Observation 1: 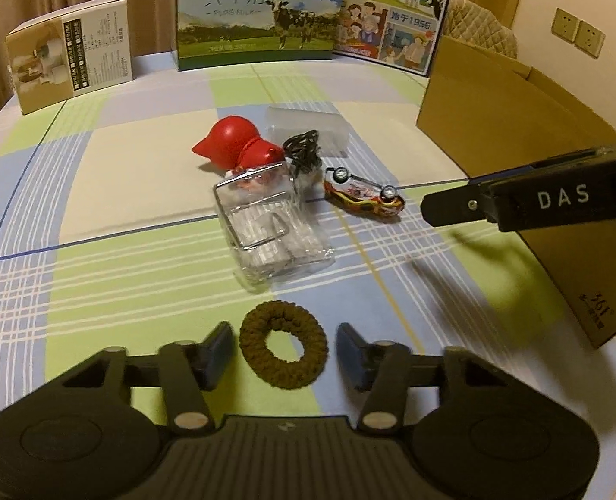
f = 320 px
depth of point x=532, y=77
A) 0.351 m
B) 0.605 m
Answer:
A
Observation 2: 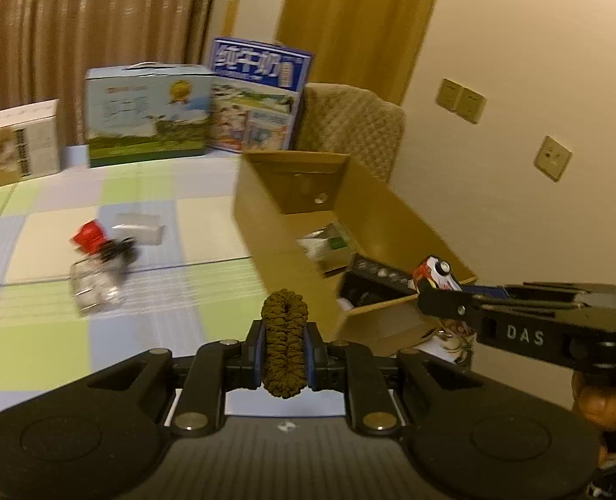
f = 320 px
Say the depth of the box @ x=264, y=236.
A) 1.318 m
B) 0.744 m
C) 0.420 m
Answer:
C
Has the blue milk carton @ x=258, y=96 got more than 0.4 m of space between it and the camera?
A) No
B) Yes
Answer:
B
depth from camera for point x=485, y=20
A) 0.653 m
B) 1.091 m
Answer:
A
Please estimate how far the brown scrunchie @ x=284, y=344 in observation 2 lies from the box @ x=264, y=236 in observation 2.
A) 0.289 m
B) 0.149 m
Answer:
A
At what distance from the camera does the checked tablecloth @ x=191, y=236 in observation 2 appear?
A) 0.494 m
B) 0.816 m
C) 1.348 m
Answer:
A
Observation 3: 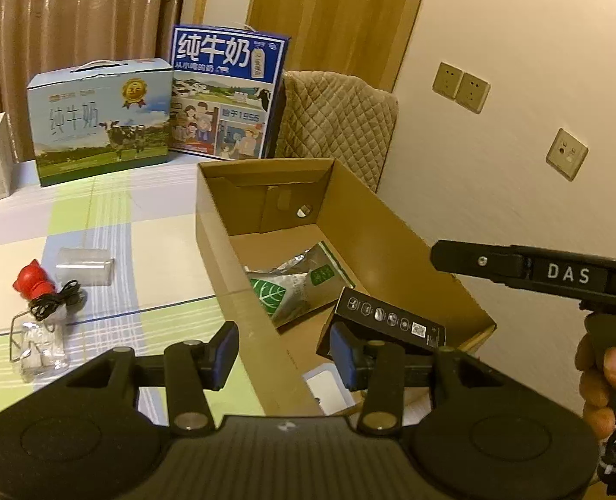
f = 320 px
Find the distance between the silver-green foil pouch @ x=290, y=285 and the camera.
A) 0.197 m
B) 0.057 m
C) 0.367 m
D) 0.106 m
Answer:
C
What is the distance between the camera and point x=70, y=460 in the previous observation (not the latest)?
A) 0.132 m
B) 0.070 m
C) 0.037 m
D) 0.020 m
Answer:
C
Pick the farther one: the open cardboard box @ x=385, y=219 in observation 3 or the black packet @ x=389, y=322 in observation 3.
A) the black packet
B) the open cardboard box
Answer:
B
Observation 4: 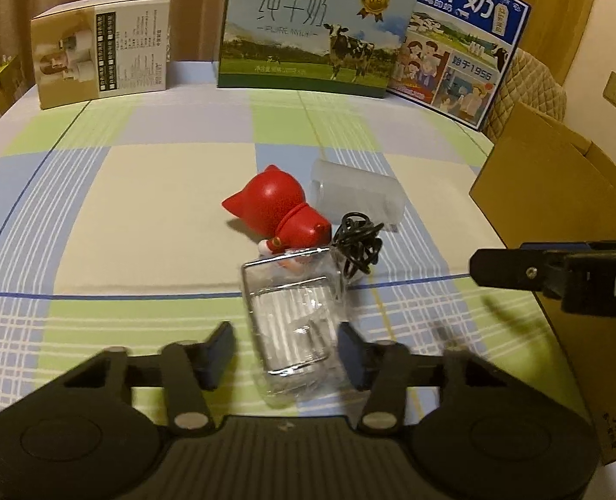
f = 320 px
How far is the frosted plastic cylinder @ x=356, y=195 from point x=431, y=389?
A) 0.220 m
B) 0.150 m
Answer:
B
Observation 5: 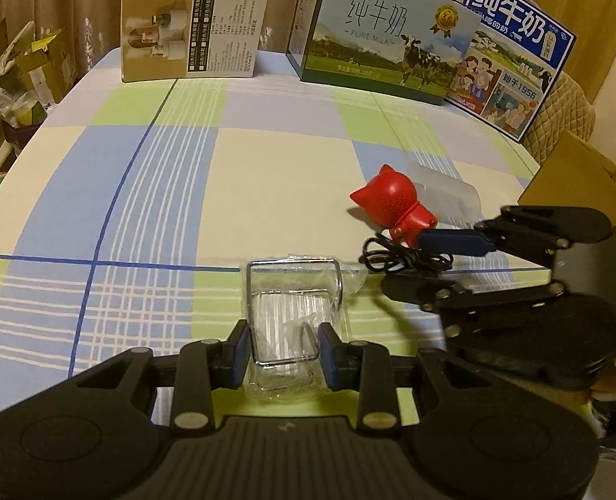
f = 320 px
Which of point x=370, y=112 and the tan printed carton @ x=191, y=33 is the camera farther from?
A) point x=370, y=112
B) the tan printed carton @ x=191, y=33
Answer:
A
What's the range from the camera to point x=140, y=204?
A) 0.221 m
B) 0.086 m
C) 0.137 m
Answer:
A
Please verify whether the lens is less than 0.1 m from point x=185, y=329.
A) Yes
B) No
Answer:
B
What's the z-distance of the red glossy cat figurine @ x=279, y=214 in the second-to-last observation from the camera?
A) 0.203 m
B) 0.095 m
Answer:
A
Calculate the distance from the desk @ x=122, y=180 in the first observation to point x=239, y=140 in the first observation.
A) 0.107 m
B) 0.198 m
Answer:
A
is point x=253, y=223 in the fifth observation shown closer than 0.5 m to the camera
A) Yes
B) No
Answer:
A
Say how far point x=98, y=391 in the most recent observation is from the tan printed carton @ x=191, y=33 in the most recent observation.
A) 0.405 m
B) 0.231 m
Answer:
A
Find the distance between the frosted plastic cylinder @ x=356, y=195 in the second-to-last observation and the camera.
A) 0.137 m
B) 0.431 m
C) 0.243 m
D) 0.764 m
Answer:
C
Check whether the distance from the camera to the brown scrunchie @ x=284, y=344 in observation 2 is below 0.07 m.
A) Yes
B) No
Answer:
B
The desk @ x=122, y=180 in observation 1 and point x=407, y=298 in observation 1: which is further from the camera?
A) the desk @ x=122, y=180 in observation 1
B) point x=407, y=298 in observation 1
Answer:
A
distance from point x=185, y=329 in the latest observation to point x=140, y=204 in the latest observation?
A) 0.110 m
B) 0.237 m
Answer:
A
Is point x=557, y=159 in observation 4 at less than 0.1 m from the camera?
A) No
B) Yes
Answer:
A
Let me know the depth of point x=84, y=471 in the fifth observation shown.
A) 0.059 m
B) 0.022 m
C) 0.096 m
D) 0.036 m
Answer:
D
